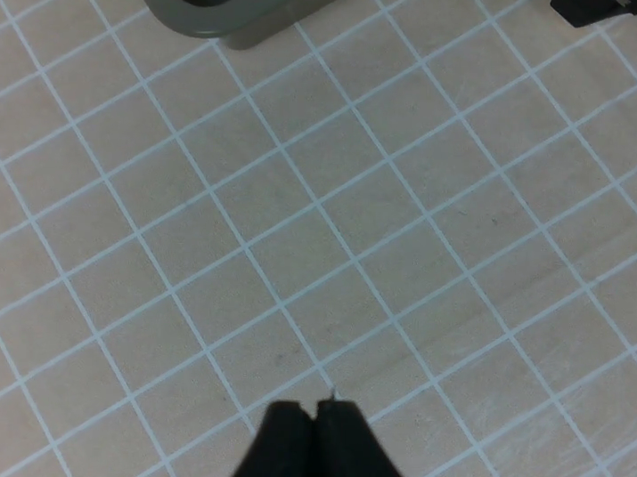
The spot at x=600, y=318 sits 43.2 cm from the camera.
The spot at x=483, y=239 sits 44.4 cm from the camera.
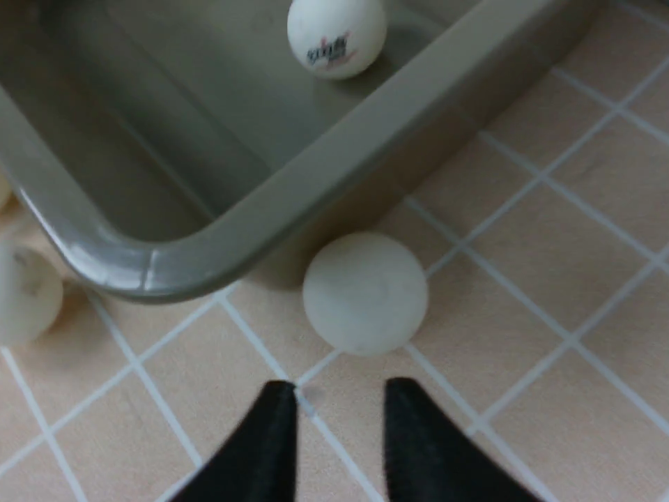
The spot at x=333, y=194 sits 13.8 cm from the camera.
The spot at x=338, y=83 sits 26.6 cm from the camera.
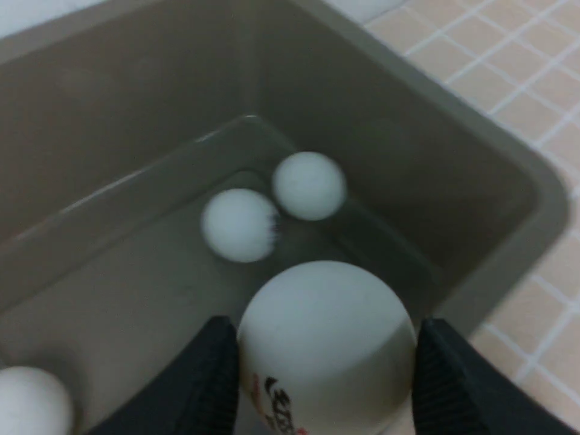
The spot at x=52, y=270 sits 30.0 cm from the camera.
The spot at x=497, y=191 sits 27.1 cm from the camera.
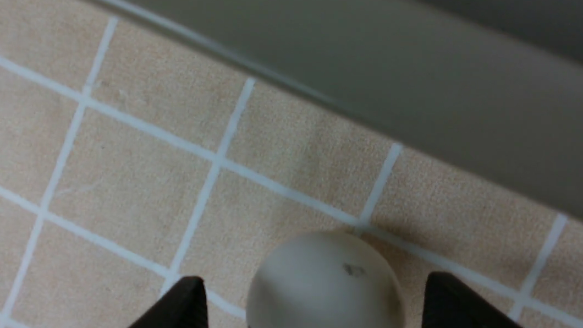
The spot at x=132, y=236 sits 15.7 cm from the camera.
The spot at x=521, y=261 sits 13.6 cm from the camera.
